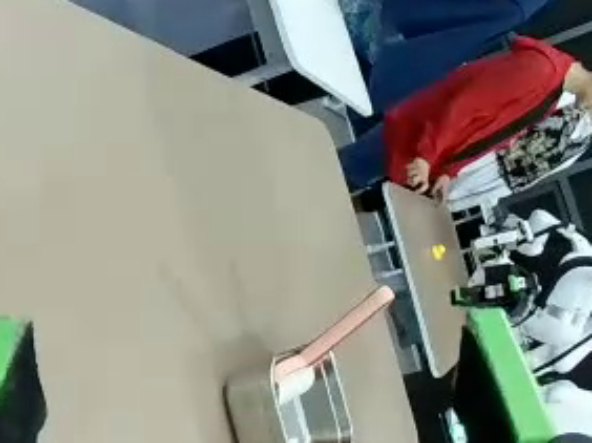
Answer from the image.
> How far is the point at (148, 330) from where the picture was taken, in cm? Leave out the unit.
61.2
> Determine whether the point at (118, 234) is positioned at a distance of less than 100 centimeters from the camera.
yes
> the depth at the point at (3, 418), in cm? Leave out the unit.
11.7
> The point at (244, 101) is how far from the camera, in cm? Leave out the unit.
98.3
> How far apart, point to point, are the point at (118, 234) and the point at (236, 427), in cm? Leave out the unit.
21.6
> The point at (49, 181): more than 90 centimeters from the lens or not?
no
